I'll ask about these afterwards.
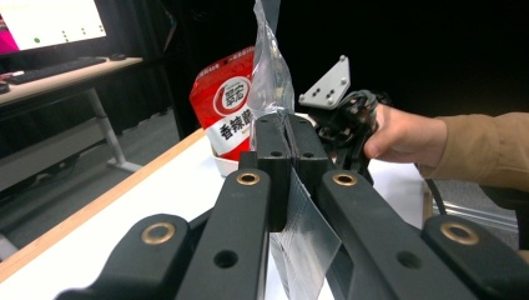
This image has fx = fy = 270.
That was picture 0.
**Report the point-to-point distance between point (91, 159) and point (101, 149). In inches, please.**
6.2

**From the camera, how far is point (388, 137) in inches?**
11.7

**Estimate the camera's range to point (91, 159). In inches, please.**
81.2

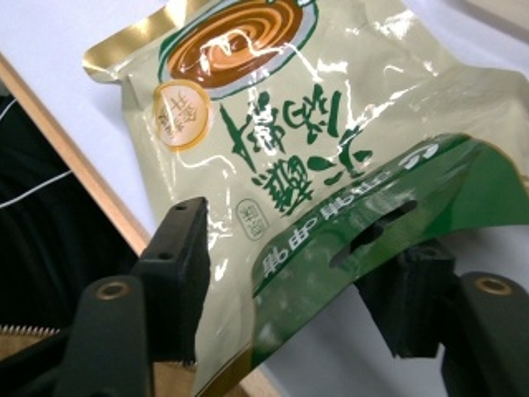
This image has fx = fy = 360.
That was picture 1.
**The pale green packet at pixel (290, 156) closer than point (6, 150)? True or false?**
true

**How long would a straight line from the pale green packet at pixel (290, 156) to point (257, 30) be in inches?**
2.1

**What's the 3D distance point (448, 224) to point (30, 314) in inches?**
9.2

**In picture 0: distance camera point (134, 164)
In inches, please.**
75.8

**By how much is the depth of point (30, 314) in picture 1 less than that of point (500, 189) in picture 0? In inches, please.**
8.2

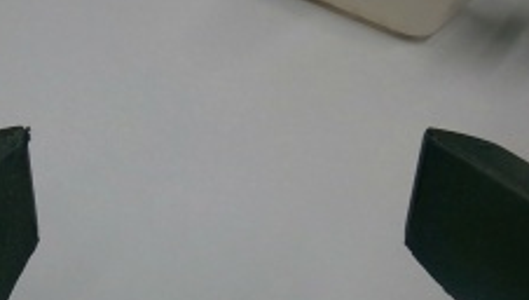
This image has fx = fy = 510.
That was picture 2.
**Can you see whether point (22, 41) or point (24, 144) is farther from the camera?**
point (22, 41)

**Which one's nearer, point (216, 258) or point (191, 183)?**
point (216, 258)

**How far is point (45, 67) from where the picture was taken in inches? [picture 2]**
11.9

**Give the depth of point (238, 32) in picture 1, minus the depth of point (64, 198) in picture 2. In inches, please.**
-3.0

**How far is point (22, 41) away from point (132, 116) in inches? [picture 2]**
4.2

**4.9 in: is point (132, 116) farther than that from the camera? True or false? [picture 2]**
true

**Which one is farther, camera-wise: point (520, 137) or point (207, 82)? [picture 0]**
point (207, 82)

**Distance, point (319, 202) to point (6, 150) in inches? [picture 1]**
12.3

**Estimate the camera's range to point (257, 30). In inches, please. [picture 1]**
5.7

